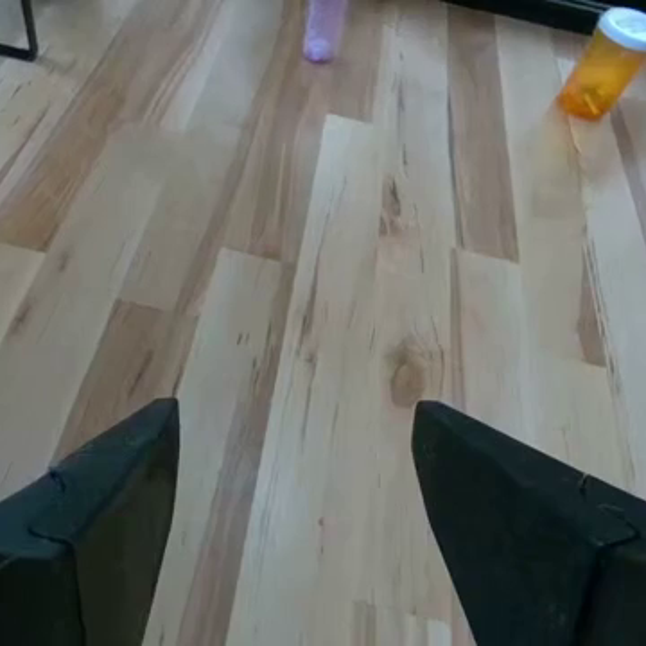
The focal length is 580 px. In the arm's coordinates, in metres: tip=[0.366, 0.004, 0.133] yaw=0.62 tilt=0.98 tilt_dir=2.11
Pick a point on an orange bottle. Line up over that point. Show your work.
Orange bottle: pixel (628, 38)
Spot straight below the gripper: (233, 598)
Gap right in the picture: about 0.260 m
Gap up in the picture: about 0.352 m
Picture right, in the arm's axes = (cos(yaw), sin(yaw)) = (cos(0.62), sin(0.62)) = (0.814, 0.581)
Picture up, in the arm's axes = (-sin(yaw), cos(yaw)) = (-0.581, 0.814)
Move = gap right * picture right + gap up * picture up = 0.260 * (0.814, 0.581) + 0.352 * (-0.581, 0.814) = (0.007, 0.438) m
Target = tip + move = (0.366, 0.004) + (0.007, 0.438) = (0.373, 0.442) m
Distance to move = sqrt(0.007^2 + 0.438^2) = 0.438 m
Lined up already (within 0.02 m)? 0.438 >= 0.02, so no
